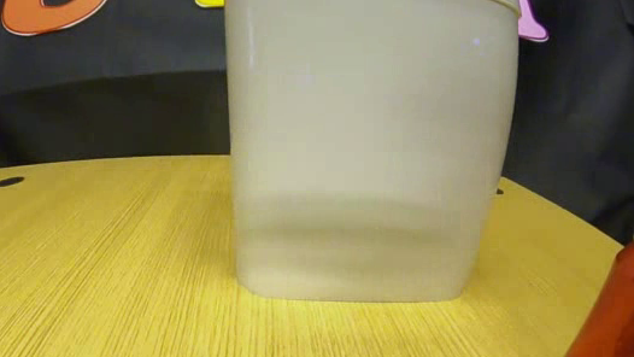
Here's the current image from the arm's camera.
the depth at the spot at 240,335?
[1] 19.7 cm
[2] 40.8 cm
1
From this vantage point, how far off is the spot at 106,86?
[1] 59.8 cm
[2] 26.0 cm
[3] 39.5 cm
1
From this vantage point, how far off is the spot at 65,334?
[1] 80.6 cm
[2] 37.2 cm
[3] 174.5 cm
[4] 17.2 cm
4
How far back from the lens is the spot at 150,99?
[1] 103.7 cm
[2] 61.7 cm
2
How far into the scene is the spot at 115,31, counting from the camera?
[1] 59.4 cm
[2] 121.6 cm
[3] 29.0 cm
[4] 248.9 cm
1
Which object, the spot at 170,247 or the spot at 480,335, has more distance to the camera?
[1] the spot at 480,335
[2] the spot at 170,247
2
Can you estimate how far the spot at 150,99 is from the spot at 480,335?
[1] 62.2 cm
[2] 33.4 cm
1
